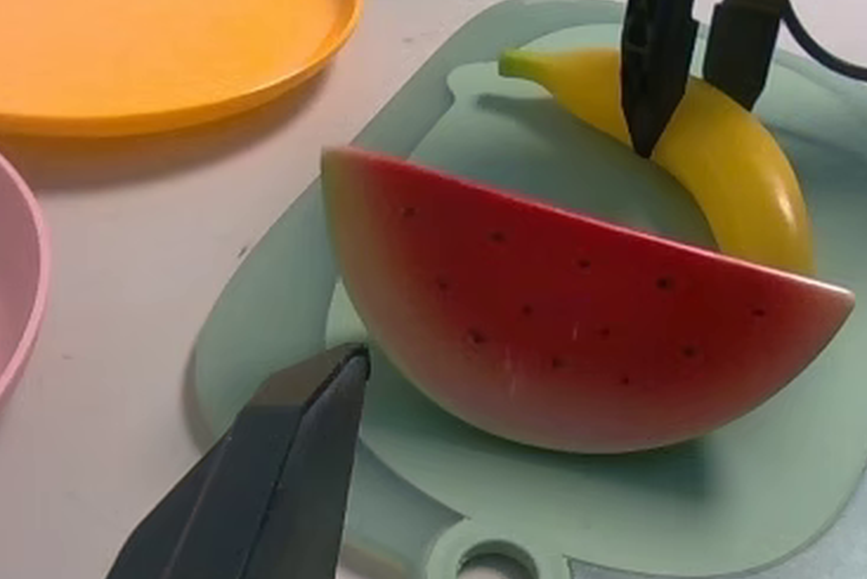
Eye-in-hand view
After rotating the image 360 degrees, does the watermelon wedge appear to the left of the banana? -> Yes.
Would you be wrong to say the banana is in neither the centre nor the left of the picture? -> No.
